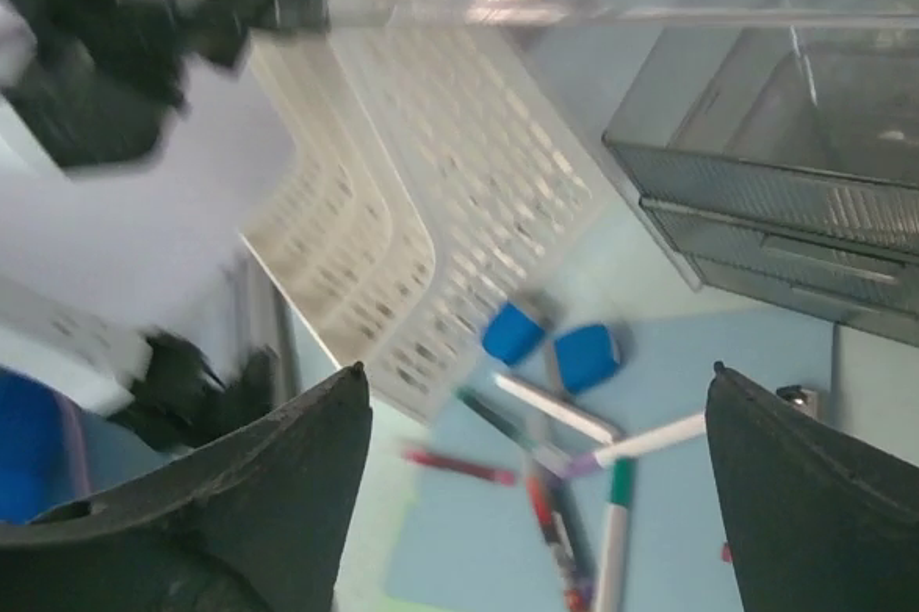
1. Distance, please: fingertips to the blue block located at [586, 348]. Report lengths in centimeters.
Distance is 33.7cm.
